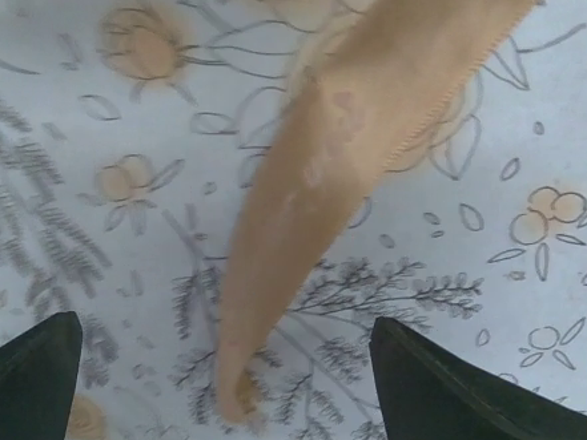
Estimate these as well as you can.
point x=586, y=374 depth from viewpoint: 17 cm
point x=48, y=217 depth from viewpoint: 16 cm
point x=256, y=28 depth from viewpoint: 13 cm
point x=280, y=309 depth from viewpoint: 17 cm
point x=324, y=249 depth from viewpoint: 16 cm
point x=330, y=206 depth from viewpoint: 15 cm
